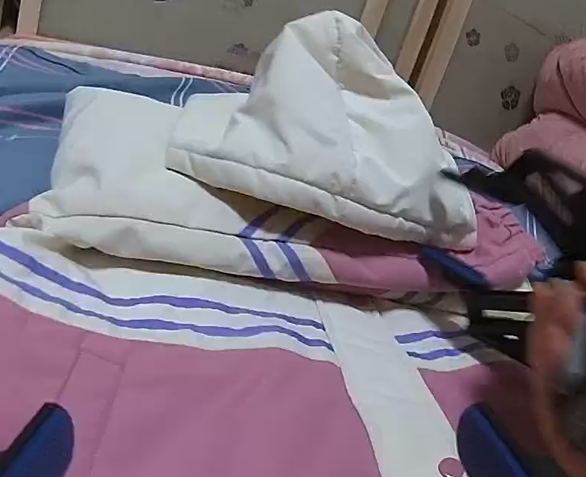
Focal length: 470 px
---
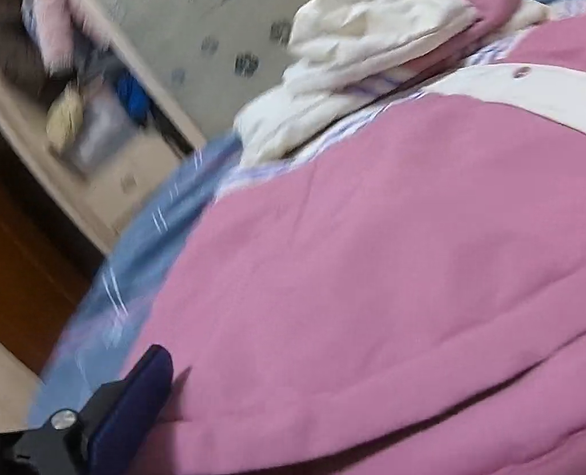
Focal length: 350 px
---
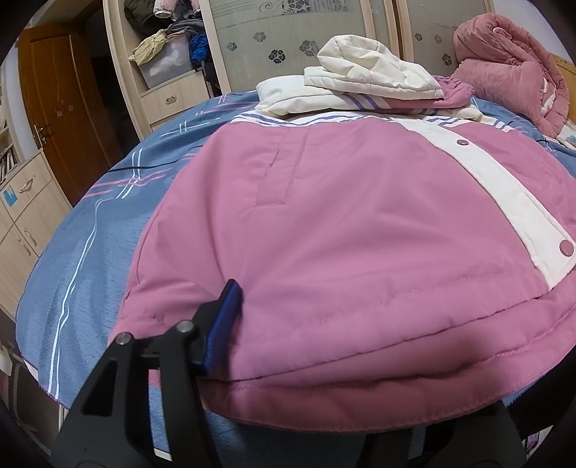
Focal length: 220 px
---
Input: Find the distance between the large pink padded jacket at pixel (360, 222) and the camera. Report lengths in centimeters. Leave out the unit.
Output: 11.0
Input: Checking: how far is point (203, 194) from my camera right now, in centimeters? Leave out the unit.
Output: 14.8
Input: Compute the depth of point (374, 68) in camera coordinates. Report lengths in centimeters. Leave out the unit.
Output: 27.8
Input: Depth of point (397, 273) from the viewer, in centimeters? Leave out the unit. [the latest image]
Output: 8.5
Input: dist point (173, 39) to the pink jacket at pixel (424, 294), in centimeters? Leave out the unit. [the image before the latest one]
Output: 121.8
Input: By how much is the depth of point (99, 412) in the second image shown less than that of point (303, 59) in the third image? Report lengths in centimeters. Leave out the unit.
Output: 79.1
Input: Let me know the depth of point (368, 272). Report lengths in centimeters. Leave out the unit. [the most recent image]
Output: 8.9
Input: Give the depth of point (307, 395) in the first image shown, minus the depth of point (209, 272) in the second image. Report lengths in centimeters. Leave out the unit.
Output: 3.6
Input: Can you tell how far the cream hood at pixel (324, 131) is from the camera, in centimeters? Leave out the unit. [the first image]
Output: 32.3
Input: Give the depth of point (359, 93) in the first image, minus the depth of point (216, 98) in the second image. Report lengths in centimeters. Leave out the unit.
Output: -75.2
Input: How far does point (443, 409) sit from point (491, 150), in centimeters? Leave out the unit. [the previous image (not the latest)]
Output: 12.4
